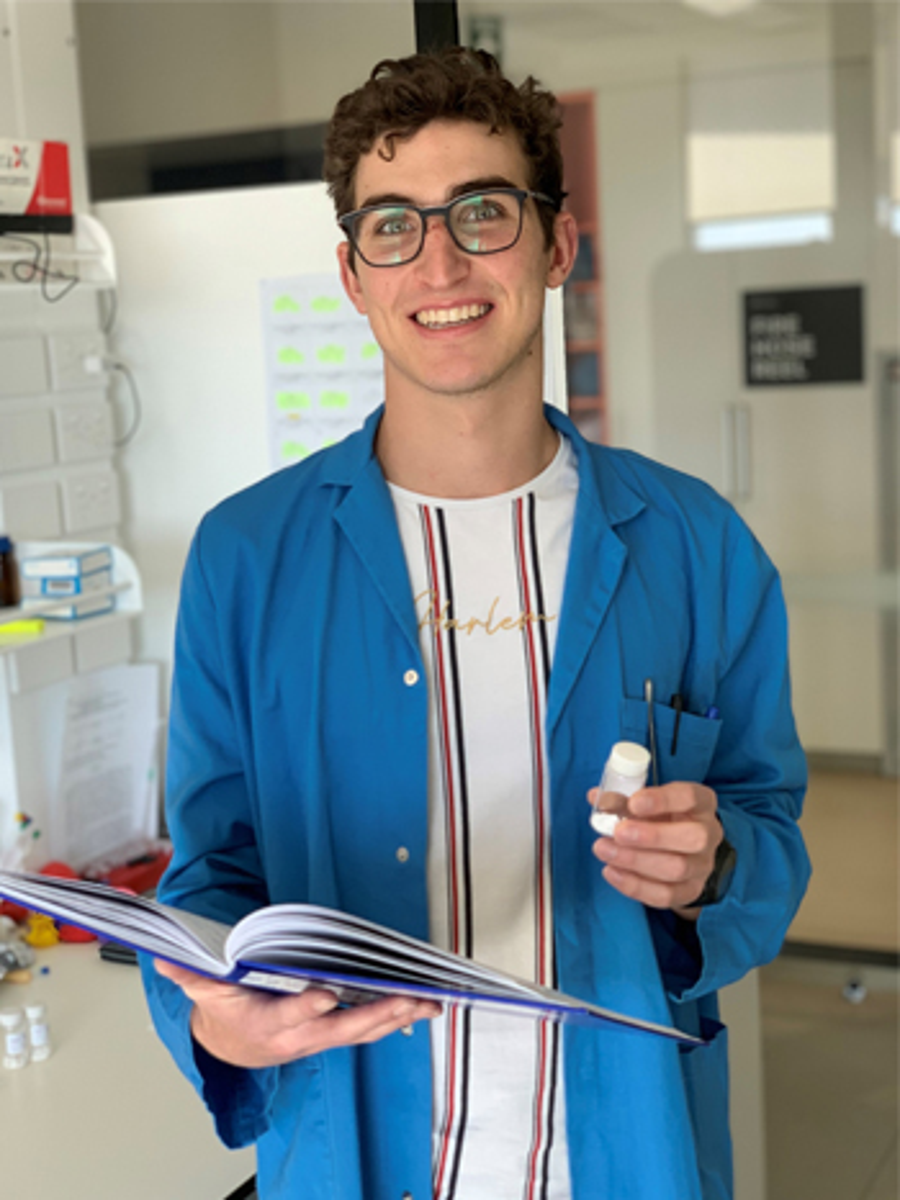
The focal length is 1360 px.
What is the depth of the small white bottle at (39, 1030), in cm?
173.4
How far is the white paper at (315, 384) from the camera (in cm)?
238.3
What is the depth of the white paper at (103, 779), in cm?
243.0
